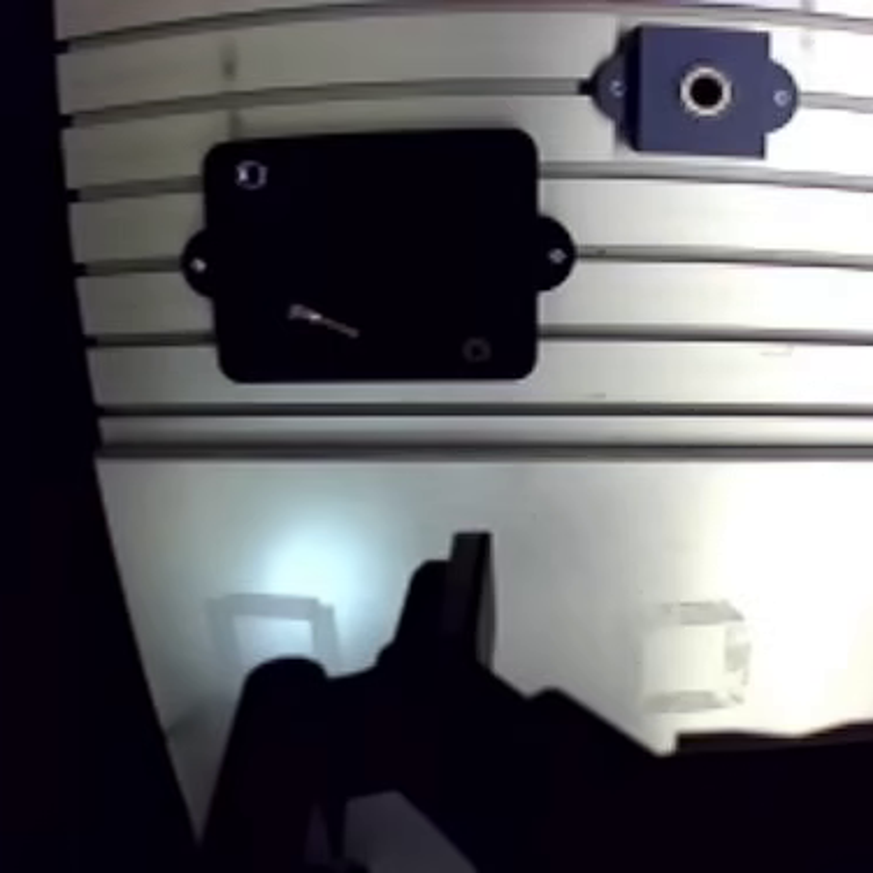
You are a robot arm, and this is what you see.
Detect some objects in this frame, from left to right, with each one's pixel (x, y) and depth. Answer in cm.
small metal screw: [249, 175], 48.9 cm
blue block with hole: [683, 91], 46.6 cm

